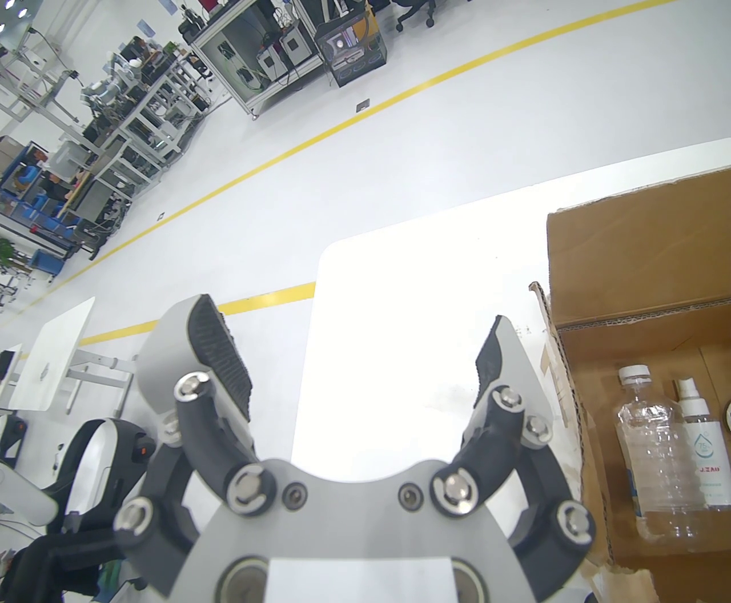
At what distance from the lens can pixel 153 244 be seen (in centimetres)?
297.0

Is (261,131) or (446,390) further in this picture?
(261,131)

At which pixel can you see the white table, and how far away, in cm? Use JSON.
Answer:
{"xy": [398, 297], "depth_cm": 53.6}

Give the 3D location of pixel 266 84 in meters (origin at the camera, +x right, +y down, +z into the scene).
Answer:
(-0.967, -2.372, 2.829)

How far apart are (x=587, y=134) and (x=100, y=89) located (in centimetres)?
556.6

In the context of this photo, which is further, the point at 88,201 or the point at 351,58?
the point at 88,201

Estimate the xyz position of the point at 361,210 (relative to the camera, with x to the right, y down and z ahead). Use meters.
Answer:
(0.031, -0.554, 1.608)

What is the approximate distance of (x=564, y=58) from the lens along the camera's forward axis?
4.479ft

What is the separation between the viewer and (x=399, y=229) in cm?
60.5

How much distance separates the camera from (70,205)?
382.5cm

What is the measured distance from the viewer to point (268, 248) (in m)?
1.902

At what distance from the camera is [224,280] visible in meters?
1.999

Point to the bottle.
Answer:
(657, 450)

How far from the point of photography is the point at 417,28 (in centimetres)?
222.9

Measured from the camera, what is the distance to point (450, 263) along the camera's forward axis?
1.683 ft

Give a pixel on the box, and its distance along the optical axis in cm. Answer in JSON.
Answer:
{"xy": [629, 257], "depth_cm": 19.5}

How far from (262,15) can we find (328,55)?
1153mm

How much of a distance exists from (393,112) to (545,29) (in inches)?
41.45

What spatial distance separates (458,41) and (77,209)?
5.440m

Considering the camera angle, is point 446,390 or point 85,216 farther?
point 85,216
